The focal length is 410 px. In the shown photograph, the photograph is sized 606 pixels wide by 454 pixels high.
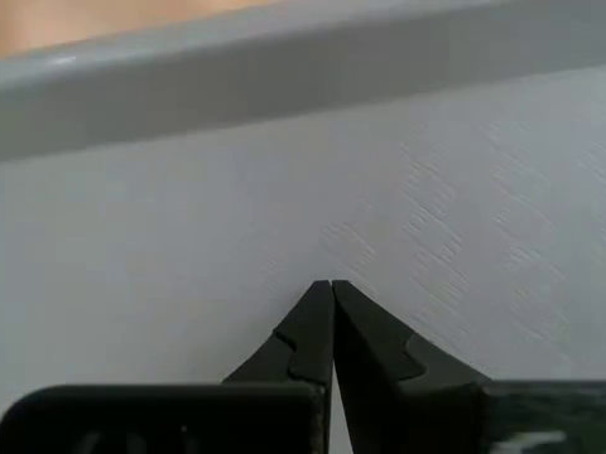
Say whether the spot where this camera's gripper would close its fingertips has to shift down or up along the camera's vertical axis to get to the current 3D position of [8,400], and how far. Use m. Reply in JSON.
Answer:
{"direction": "down", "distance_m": 0.031}

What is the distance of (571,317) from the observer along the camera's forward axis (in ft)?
0.349

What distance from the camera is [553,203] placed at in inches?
4.26

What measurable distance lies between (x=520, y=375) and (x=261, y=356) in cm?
7.8

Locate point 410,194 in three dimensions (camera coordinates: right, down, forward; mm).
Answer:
(30, -9, 113)

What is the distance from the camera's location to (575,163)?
4.26 inches

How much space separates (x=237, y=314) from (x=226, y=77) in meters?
0.065

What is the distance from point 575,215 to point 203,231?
3.94 inches

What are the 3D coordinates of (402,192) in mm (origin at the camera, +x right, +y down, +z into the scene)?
(27, -10, 113)

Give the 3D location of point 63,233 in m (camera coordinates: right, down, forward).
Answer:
(-0.067, 0.002, 0.113)

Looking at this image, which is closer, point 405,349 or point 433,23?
point 405,349

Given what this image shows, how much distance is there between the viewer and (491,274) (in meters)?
0.109

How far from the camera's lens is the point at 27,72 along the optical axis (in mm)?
101

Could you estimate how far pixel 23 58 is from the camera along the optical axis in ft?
0.333

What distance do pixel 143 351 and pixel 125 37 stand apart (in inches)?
3.31

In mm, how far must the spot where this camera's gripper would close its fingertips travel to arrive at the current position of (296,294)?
11

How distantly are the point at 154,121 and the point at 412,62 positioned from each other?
75 mm

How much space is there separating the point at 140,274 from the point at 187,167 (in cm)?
3.3

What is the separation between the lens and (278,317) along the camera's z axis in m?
0.109

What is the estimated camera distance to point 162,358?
0.110 m

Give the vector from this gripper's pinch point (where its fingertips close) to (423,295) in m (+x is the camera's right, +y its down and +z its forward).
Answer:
(0.024, 0.000, 0.002)

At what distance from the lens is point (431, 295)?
0.111 meters

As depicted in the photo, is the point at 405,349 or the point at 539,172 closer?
the point at 405,349

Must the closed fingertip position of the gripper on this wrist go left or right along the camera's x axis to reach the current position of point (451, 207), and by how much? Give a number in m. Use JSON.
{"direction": "right", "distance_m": 0.032}
